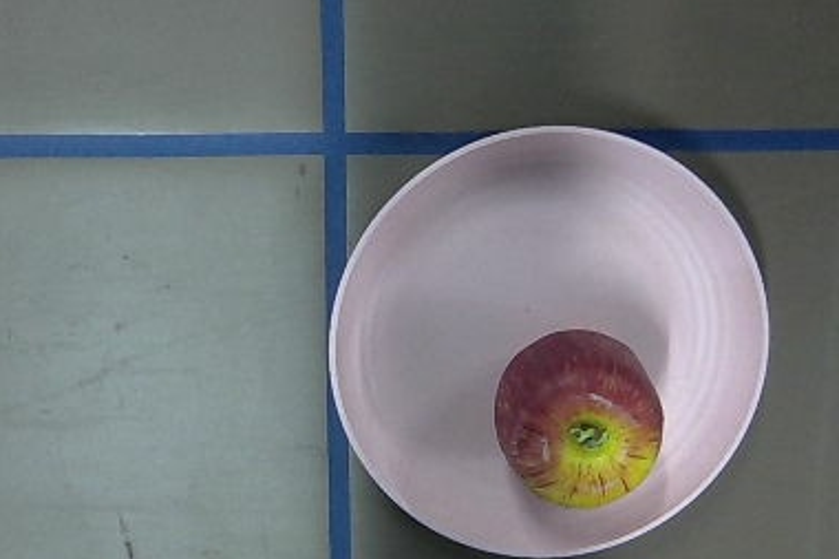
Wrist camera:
Query: Hey, how wide's the pink plate? [cm] Return JSON.
Result: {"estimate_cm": 20.0}
Query: How far away from the viewer does the pink plate sit? [cm] Return JSON.
Result: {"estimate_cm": 47.4}
Query: What's the grasp width for the apple? [cm] Return JSON.
Result: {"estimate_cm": 6.8}
